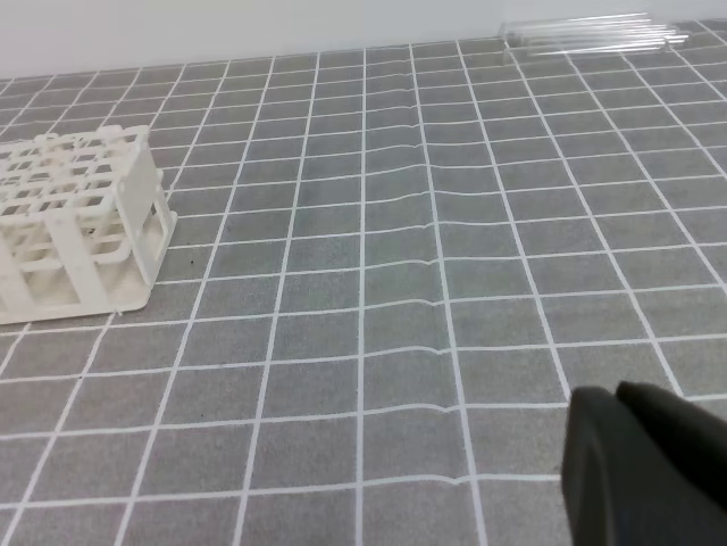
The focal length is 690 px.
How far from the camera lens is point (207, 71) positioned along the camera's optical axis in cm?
71.4

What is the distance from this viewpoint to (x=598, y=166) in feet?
1.548

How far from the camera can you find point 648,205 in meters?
0.427

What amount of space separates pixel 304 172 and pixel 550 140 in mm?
182

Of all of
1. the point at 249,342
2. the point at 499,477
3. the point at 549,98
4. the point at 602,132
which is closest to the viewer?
the point at 499,477

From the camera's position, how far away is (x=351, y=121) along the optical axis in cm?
57.6

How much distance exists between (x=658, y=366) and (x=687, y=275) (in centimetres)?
7.6

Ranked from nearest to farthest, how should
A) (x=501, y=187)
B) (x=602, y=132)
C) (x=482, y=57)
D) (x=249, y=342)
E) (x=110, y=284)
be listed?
1. (x=249, y=342)
2. (x=110, y=284)
3. (x=501, y=187)
4. (x=602, y=132)
5. (x=482, y=57)

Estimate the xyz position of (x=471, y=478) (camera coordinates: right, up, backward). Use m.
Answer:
(0.049, -0.075, -0.278)

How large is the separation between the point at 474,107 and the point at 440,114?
0.029 m

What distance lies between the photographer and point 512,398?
0.310 metres

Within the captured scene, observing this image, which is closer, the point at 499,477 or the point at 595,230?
the point at 499,477

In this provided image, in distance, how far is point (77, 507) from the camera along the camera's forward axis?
28.7 cm

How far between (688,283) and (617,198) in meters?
0.091

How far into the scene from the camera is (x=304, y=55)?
72.4cm

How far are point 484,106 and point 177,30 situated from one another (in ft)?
1.141

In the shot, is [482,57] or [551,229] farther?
[482,57]

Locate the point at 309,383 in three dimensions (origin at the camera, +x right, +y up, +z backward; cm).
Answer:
(-2.0, -4.4, -33.0)

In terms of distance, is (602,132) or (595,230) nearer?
(595,230)

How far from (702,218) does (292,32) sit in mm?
468

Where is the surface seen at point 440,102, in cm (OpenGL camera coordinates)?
(7.5, 16.0, -58.6)

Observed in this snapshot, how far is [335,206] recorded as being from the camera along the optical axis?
1.525ft

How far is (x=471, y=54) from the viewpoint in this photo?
0.672 metres
